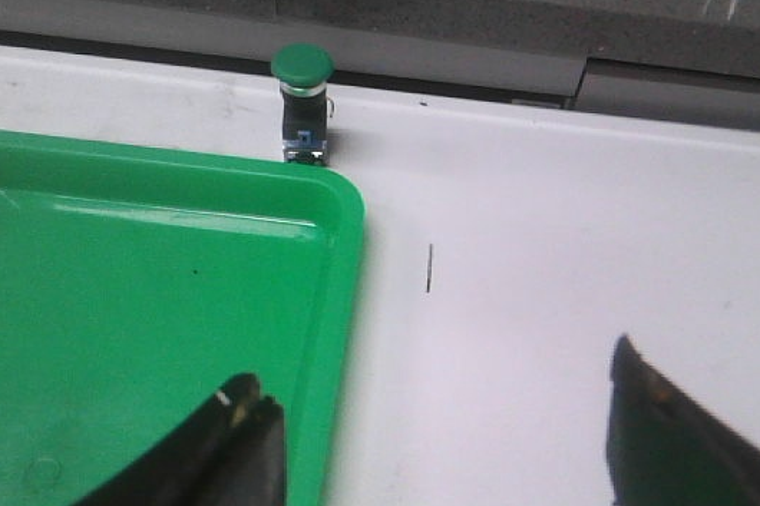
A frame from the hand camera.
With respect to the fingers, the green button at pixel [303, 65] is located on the left.
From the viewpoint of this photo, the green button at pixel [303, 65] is 44 centimeters away.
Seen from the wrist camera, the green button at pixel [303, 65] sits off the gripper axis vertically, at 1 centimeter up.
